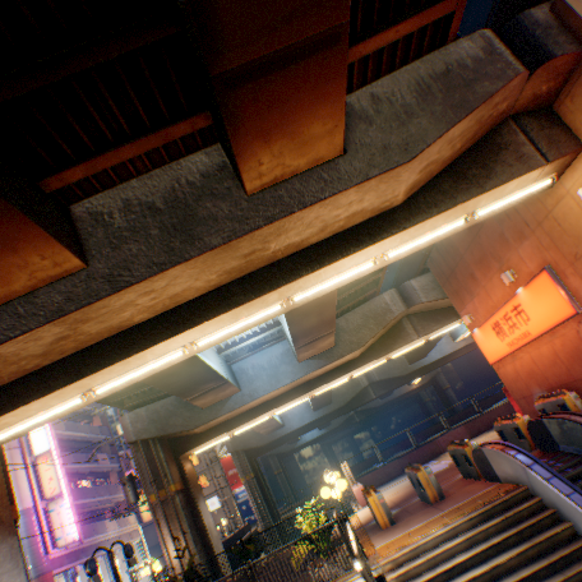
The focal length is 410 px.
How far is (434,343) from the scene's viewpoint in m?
37.4

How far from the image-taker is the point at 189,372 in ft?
50.0

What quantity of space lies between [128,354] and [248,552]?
12181mm

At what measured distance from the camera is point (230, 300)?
29.2 feet

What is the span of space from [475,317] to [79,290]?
1552 cm

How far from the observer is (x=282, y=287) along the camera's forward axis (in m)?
8.97

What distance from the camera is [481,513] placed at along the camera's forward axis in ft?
29.7

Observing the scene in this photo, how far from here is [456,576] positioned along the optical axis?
7.98 m

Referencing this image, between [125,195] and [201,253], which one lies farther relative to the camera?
[125,195]

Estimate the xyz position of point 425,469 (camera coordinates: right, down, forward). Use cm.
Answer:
(430, 568, 1233)

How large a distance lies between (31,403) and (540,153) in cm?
1252

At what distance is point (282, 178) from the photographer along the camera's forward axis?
8.29m

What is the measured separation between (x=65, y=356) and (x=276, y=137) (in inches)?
244

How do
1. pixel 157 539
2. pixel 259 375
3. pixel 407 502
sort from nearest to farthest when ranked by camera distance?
pixel 407 502, pixel 259 375, pixel 157 539

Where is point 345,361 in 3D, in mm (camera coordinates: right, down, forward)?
(3009, 3961, 22054)

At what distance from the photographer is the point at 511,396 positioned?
1725 cm

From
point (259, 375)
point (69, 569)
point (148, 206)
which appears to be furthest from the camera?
point (69, 569)

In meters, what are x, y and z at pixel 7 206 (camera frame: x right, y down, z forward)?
(-4.07, -1.18, 6.17)

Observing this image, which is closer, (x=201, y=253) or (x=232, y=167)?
(x=201, y=253)

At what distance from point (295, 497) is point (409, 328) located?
166 ft

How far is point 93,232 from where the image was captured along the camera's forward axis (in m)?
8.16

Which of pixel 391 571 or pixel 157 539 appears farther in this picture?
pixel 157 539

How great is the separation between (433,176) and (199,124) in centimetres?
526
